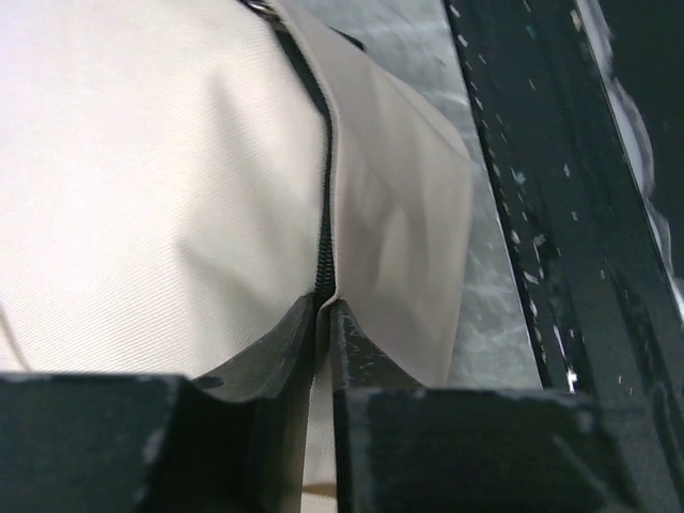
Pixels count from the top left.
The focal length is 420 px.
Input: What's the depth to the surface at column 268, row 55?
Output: ~13.4 cm
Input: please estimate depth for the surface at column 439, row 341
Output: ~20.0 cm
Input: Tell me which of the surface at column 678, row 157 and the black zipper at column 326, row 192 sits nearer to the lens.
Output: the black zipper at column 326, row 192
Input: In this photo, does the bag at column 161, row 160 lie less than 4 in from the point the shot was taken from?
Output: no
